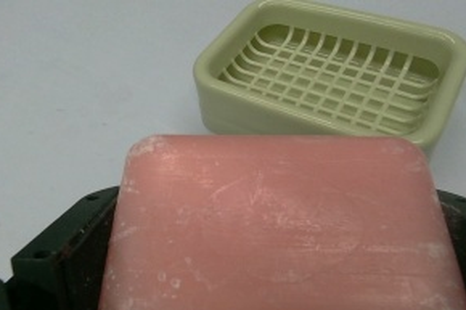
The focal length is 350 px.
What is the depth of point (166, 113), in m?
0.209
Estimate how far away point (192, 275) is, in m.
0.069
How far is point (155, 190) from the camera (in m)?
0.079
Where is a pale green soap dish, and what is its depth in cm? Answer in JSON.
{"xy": [336, 73], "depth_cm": 18.8}
